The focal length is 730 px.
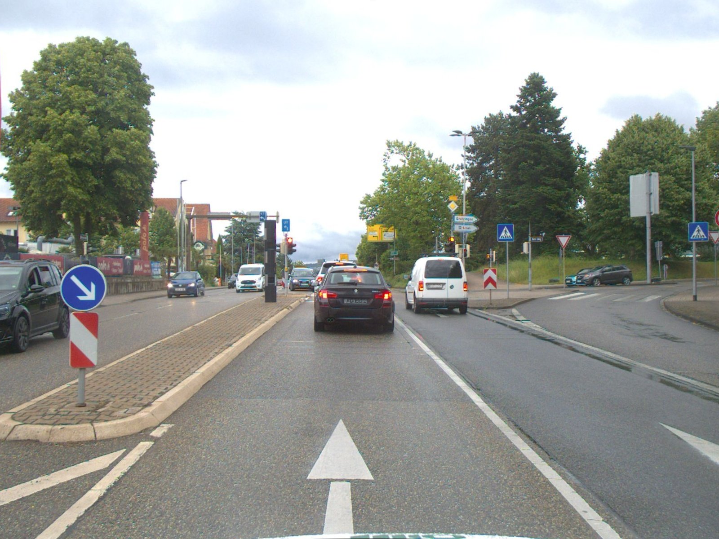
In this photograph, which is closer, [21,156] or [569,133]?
[21,156]

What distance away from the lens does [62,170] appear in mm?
48632

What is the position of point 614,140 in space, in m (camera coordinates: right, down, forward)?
(24.94, -12.03, 70.66)

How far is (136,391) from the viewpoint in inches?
304

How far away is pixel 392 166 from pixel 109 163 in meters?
28.8

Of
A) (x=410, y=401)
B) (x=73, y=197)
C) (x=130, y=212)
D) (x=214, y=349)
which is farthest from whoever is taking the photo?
(x=130, y=212)

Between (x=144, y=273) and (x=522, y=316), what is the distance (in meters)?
33.5

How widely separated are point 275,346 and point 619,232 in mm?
61066

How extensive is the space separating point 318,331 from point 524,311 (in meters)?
10.1

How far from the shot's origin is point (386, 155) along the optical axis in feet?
235

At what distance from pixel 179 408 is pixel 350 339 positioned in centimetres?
771

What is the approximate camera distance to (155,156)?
57034 millimetres

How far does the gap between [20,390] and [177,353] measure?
8.90ft

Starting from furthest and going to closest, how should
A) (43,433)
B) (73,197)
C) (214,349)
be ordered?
(73,197), (214,349), (43,433)

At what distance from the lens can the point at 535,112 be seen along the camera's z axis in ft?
252

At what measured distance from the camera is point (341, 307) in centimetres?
1573

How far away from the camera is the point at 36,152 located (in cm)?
4837

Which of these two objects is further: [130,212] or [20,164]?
[130,212]

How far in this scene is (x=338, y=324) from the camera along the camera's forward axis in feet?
54.1

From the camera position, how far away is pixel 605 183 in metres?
68.3

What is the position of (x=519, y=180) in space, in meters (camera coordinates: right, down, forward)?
(17.08, -9.04, 77.29)

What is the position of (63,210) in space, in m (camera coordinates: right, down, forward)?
(-20.11, -3.79, 49.56)

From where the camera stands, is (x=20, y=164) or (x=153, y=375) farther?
(x=20, y=164)
